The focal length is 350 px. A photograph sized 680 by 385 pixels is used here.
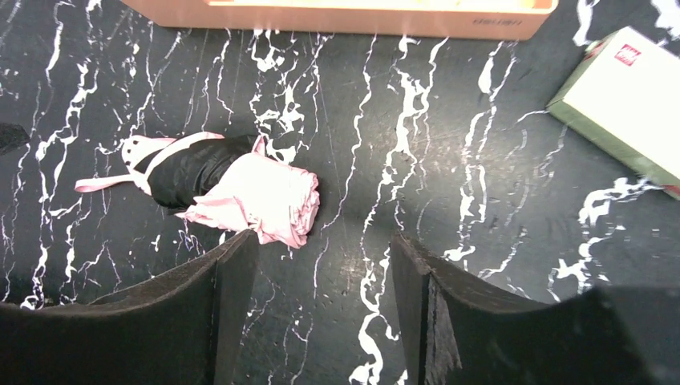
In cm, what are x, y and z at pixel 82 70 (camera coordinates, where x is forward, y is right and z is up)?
(33.9, -25.5, 12.3)

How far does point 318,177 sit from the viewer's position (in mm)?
295

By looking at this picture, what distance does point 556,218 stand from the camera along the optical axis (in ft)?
0.851

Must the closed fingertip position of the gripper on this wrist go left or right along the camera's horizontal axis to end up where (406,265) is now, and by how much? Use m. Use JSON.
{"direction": "right", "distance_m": 0.030}

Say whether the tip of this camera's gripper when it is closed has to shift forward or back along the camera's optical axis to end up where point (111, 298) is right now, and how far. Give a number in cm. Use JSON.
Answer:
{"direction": "back", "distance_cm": 7.2}

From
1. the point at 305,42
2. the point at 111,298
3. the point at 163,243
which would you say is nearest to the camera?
the point at 111,298

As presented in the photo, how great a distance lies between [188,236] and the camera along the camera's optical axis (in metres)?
0.320

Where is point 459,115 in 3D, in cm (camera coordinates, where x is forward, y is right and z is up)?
(27.1, 9.3, 6.3)

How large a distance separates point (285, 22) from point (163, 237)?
221 millimetres

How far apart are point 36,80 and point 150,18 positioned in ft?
0.501

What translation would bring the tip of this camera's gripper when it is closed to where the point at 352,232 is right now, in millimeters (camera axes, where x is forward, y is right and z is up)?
(141, 18, -12)

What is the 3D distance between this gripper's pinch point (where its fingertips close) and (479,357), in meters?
0.095

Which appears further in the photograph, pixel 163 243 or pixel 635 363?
pixel 163 243

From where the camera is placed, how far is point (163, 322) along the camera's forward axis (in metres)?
0.070

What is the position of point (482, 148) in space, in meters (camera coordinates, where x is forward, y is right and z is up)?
(0.269, 0.110, 0.037)

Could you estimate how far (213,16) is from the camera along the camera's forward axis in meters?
0.286

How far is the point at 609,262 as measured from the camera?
0.830ft

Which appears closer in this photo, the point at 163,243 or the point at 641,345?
the point at 641,345

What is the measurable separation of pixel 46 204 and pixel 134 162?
0.162 meters

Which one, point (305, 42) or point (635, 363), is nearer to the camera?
point (635, 363)

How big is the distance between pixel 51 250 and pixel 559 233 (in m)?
0.470

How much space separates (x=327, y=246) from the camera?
0.295 m

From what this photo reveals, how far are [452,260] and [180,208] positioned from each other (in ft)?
0.719

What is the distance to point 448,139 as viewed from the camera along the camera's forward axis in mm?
273

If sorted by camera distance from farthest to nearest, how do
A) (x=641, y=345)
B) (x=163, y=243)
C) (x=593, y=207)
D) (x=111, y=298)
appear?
(x=163, y=243), (x=593, y=207), (x=111, y=298), (x=641, y=345)

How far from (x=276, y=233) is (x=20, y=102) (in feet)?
1.057

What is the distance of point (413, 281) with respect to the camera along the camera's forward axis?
0.108 meters
